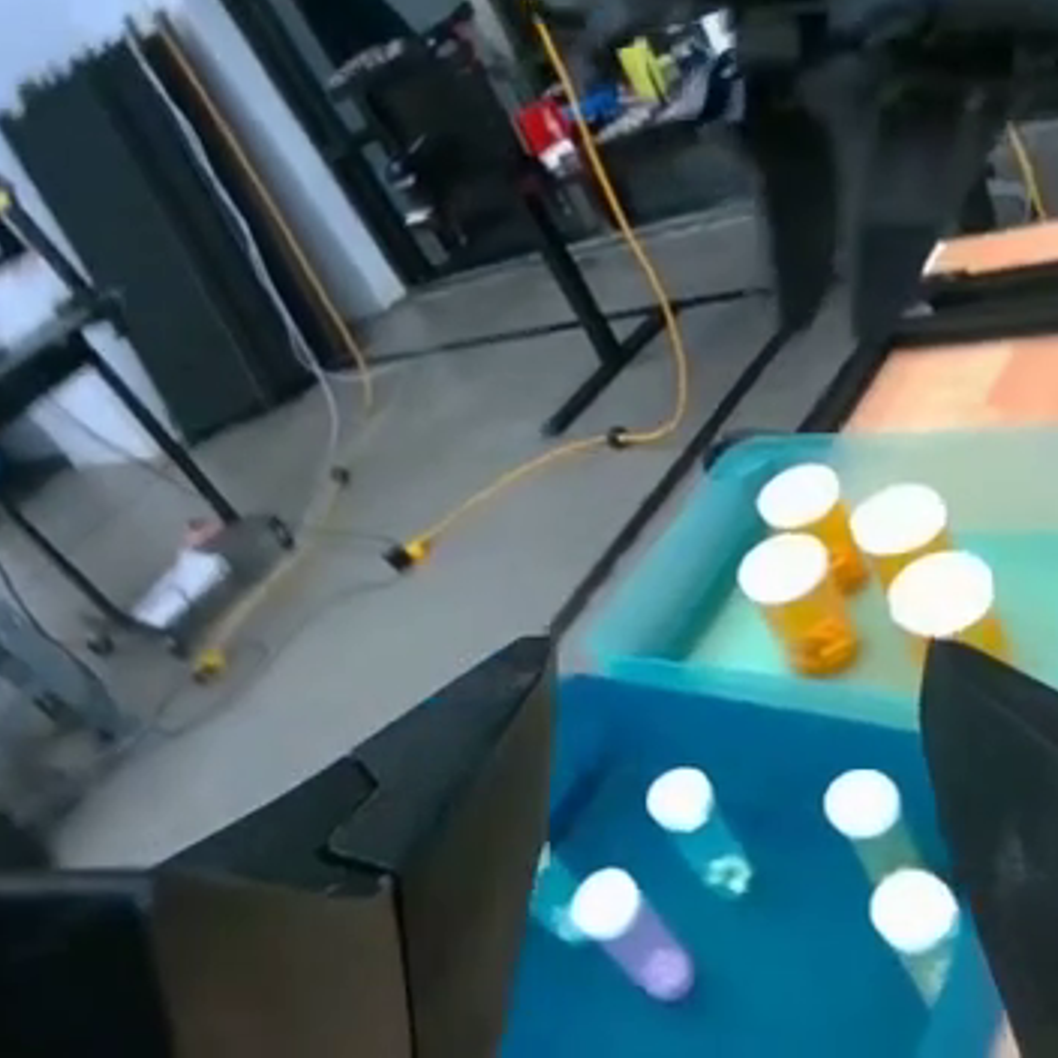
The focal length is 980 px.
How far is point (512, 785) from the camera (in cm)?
8.6
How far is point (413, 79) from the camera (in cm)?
245.8
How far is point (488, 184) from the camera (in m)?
2.56
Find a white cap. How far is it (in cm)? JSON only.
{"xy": [918, 909], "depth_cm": 32.5}
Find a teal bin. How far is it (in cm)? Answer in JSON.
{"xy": [1050, 488], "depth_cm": 50.7}
